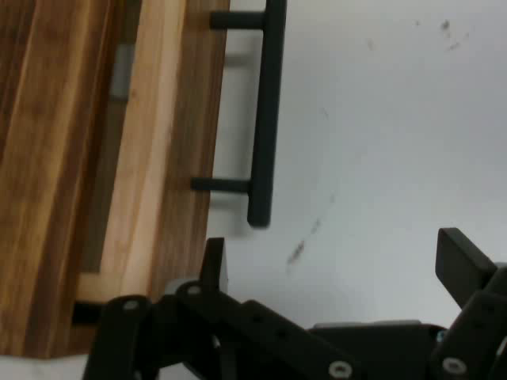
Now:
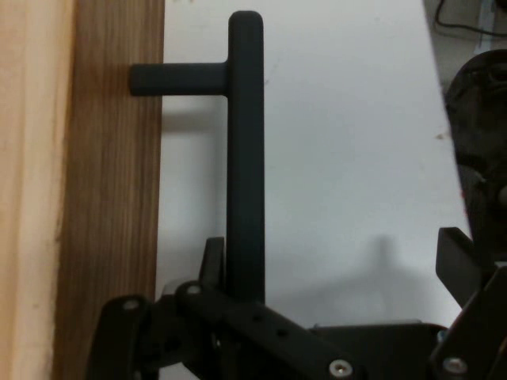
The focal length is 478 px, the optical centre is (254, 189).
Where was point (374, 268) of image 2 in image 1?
out of view
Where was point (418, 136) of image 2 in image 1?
out of view
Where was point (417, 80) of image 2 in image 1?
out of view
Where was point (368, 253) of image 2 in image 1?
out of view
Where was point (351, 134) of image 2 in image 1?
out of view
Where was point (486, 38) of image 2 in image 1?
out of view
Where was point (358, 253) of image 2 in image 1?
out of view
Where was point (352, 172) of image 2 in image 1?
out of view
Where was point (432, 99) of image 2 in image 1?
out of view
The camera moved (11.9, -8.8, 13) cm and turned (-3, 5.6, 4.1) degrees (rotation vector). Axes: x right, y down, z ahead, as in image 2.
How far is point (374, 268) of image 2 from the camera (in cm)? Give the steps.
Same point in image 1: out of view, so can't triangulate
Estimated depth ~ 23.6 cm
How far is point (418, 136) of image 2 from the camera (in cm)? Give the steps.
Same point in image 1: out of view, so can't triangulate
Estimated depth ~ 24.9 cm
